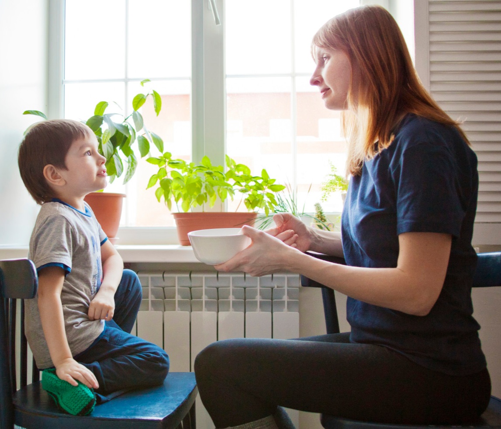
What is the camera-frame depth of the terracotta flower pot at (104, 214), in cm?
157.2
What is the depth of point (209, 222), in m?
1.563
